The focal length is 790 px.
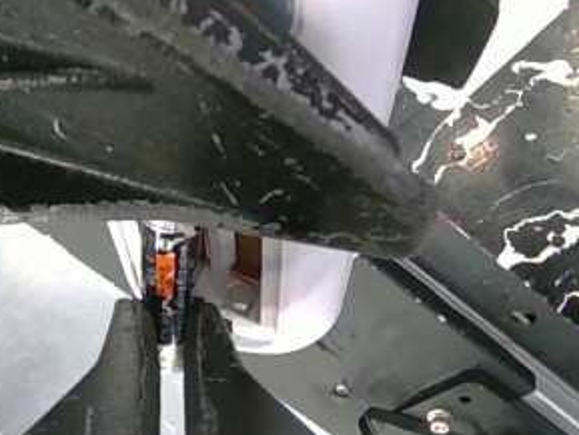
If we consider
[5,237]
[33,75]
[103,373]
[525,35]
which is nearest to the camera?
[33,75]

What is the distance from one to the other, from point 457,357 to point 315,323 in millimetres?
279

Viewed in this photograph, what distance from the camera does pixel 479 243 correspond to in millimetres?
366

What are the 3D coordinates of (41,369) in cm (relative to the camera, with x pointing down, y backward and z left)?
(10.1, -50.2, 16.4)

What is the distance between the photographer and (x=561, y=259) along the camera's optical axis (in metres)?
0.364

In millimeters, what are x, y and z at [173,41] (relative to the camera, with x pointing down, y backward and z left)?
(-14, -64, 10)

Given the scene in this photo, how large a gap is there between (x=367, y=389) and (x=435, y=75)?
1.167 ft

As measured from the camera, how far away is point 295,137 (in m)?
0.073

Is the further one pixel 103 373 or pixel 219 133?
pixel 103 373

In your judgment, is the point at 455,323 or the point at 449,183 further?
the point at 455,323

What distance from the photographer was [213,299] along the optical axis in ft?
0.481

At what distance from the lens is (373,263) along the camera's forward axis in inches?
15.18

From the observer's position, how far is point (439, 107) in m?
0.325

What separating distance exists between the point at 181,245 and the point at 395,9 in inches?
2.36

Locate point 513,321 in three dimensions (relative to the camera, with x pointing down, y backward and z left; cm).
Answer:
(5.2, -40.5, -10.9)

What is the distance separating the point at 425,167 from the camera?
0.345 meters

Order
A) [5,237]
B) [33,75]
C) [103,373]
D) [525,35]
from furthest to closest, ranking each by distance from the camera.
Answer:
1. [5,237]
2. [525,35]
3. [103,373]
4. [33,75]

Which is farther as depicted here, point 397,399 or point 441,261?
point 397,399

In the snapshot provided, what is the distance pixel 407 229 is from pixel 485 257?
30.3 centimetres

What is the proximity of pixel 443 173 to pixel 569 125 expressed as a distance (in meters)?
0.053

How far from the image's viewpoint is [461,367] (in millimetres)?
418

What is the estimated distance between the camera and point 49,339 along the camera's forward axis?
0.478m
